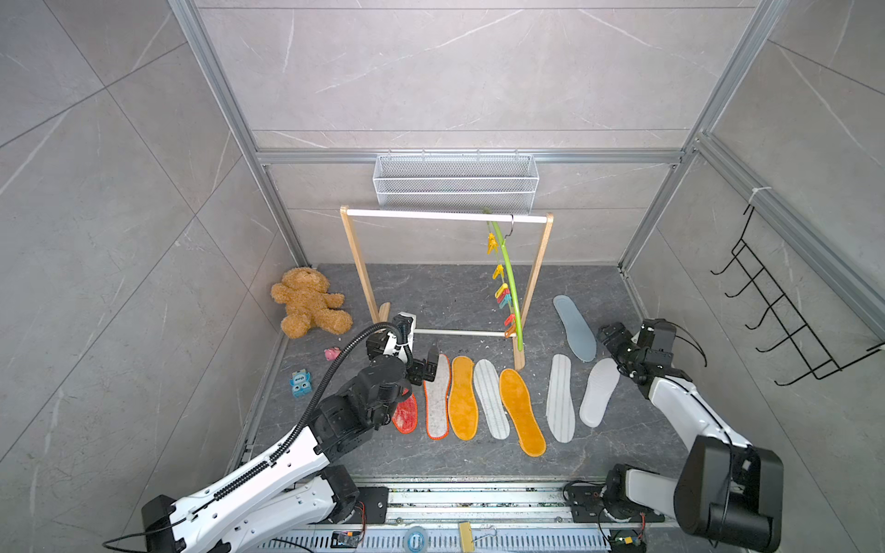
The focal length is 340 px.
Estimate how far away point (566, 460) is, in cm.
81.8
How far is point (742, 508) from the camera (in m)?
0.419
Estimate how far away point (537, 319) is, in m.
1.088
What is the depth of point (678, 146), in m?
0.937
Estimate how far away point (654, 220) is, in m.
1.089
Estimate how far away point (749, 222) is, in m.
0.758
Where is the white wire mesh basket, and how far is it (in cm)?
(491, 190), 95.5 cm
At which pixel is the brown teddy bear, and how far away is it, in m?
(304, 294), 1.035 m
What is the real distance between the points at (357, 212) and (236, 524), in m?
0.551
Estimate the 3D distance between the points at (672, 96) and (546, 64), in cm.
33.5
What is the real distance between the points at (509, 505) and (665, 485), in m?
0.357
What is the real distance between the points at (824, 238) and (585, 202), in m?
0.558
